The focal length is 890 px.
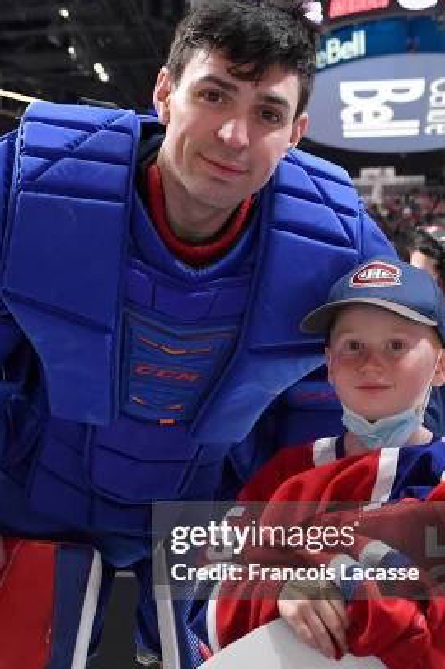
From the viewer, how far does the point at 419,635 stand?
80cm

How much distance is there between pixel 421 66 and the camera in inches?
356

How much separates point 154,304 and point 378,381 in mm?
400

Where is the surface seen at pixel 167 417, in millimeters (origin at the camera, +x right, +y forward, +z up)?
(-84, 1344, -127)

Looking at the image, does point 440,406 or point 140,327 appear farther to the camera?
point 440,406

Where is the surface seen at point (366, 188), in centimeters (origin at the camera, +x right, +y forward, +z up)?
(248, 1540, 250)

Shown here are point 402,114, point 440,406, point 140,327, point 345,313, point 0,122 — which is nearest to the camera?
point 345,313

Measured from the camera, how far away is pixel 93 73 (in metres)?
13.0

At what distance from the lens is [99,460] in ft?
4.48

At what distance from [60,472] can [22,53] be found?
12.7 meters

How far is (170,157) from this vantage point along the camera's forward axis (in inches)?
50.0

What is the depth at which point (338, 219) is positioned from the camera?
134 cm

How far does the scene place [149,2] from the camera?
11.0 metres

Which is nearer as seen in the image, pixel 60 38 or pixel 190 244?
pixel 190 244

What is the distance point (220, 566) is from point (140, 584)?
689 millimetres

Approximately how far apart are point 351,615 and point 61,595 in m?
0.57

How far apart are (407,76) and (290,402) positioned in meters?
8.44

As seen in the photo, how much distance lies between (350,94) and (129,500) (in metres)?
8.51

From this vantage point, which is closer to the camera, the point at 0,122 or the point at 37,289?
the point at 37,289

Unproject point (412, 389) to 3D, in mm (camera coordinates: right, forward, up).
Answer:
(215, 998, -63)

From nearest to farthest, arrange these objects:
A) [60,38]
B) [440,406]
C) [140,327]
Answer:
1. [140,327]
2. [440,406]
3. [60,38]

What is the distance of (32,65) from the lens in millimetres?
13477

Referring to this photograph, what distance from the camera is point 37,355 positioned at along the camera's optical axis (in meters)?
1.40
